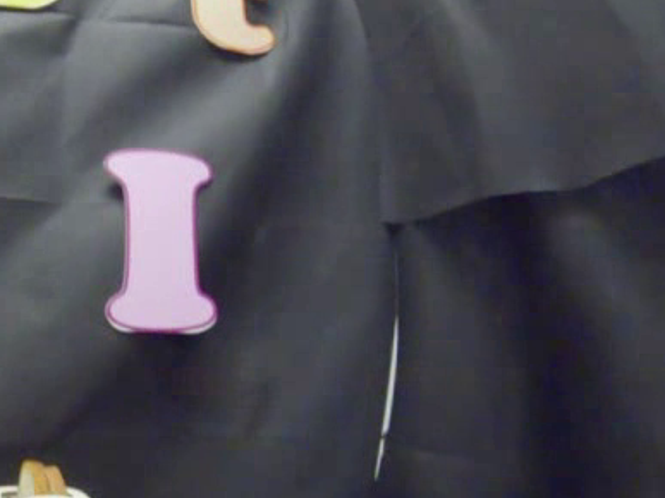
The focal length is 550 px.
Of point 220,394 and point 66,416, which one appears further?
point 220,394

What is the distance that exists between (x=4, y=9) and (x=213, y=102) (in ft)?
1.24

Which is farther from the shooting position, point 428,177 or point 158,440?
point 428,177

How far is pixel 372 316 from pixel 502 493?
0.40 metres

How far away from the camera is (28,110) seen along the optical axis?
0.69 metres

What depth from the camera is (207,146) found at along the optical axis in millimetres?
828

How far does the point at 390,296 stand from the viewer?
97.5 centimetres

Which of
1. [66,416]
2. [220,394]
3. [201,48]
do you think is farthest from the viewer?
[201,48]

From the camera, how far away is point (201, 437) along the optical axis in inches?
28.86

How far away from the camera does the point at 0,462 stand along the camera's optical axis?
0.55 metres

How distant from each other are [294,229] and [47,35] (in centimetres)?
52.7

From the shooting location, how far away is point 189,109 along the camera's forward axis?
33.24 inches

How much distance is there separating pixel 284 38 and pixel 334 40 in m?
0.12

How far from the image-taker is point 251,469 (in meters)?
0.77

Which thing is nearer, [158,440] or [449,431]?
[158,440]

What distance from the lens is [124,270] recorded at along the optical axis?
0.71 m

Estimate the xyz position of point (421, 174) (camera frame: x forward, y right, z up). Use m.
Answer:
(0.949, 0.166, 0.146)

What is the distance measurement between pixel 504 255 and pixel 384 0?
0.61 m

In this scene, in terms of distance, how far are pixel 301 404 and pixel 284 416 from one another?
36mm

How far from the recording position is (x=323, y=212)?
94.7cm

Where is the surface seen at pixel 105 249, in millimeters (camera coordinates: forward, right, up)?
(699, -302, 1)

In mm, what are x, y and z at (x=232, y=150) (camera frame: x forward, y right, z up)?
(847, -145, 174)

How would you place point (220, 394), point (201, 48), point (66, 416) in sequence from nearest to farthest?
point (66, 416), point (220, 394), point (201, 48)
